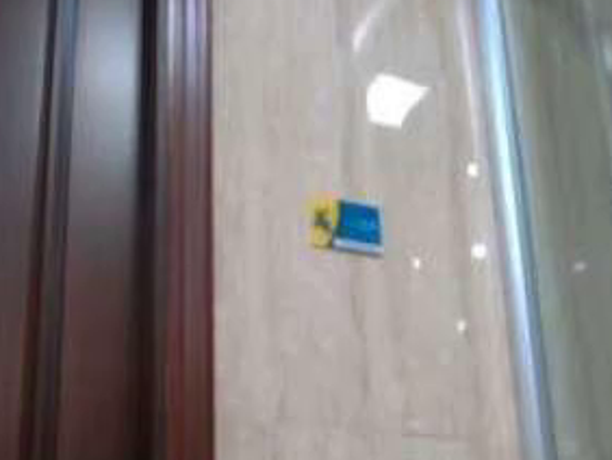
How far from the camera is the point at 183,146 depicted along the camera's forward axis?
97.4 cm

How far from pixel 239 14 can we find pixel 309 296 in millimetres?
349

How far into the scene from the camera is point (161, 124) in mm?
993

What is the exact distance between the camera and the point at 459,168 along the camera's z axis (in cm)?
118.6

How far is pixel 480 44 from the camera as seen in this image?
4.234 feet

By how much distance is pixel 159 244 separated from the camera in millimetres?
941

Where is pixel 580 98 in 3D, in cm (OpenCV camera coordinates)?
(42.0, -14.9, 116.3)

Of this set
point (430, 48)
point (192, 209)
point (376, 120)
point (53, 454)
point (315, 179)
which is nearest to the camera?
point (53, 454)

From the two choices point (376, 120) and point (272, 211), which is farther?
point (376, 120)

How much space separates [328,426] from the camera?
0.94 metres

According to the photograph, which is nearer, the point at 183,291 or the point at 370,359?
the point at 183,291

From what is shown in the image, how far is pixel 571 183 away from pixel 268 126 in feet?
1.57

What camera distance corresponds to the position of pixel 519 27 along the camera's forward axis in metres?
1.29

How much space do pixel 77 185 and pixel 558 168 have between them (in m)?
0.74

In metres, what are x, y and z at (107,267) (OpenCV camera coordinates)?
(-0.282, 0.039, 0.978)

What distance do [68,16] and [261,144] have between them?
1.096ft

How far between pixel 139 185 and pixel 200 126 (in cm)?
11.6

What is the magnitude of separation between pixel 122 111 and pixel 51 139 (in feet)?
0.37

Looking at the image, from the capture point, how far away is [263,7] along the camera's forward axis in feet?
3.70

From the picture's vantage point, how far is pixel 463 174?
1.19m

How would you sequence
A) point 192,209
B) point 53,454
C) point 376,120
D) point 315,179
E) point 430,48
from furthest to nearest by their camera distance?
point 430,48
point 376,120
point 315,179
point 192,209
point 53,454

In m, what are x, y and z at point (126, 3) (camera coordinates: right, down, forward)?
(-0.285, -0.267, 1.124)

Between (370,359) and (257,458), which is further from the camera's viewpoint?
(370,359)
